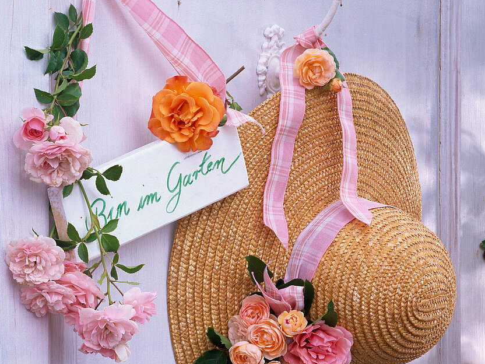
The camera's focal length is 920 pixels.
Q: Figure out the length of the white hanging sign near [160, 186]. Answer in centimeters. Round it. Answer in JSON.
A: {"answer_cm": 20}
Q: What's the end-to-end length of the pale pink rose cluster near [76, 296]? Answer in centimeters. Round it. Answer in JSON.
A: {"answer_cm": 15}
